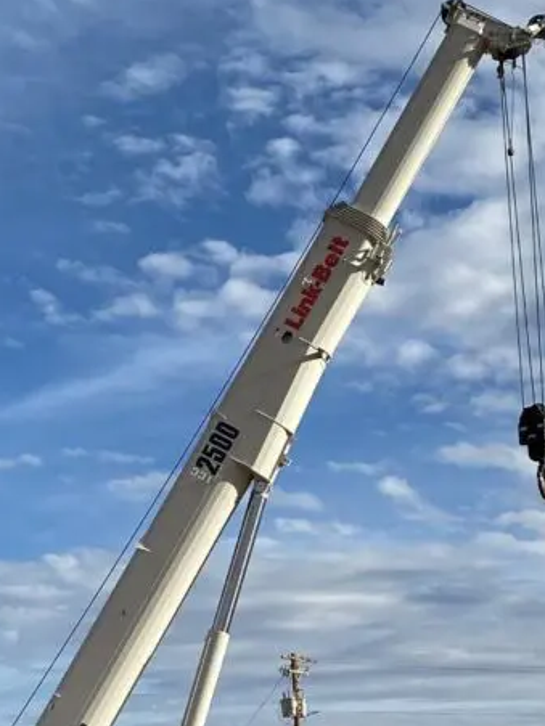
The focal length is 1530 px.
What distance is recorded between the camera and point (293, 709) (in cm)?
4830

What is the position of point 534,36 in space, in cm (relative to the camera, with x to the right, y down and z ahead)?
(364, -453, 2233)

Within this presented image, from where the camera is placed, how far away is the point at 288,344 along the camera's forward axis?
21.6 meters

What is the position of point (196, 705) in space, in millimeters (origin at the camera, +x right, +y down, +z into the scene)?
(-1025, 4686, 20614)

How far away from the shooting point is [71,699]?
67.3ft

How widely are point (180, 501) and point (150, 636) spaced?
6.36 ft

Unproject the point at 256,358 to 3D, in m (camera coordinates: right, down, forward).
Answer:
(-0.23, -0.04, 21.73)

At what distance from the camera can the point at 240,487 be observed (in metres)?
21.4

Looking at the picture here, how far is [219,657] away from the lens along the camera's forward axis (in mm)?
20610

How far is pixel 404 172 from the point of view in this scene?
21.8 metres

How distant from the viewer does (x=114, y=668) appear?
20.4 m

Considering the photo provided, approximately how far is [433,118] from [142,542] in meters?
7.18

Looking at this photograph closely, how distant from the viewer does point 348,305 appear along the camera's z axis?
21.8m

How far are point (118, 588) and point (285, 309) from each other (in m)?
4.56

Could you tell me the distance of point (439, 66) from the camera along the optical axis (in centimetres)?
2220
